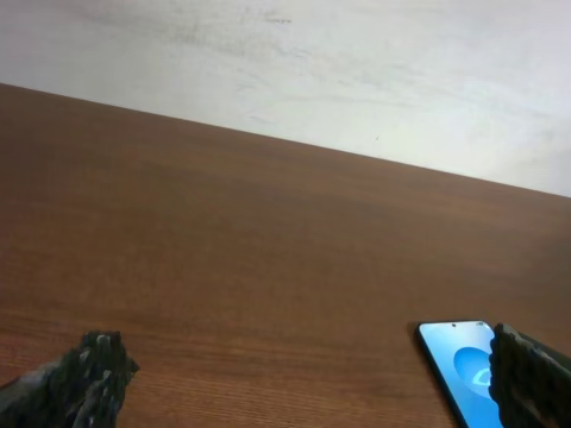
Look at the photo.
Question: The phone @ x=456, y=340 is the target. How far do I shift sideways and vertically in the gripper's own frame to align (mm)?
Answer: 122 mm to the right, 167 mm down

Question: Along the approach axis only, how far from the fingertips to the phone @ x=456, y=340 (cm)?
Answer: 17.5 cm

